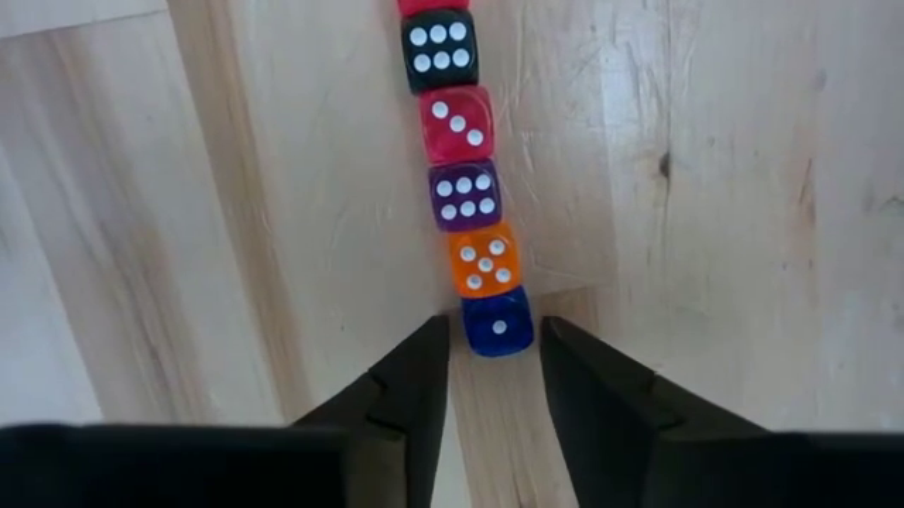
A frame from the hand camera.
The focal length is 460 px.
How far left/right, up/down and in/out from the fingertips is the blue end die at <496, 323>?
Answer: 0.1 in to the left, 0.3 in up, 0.4 in back
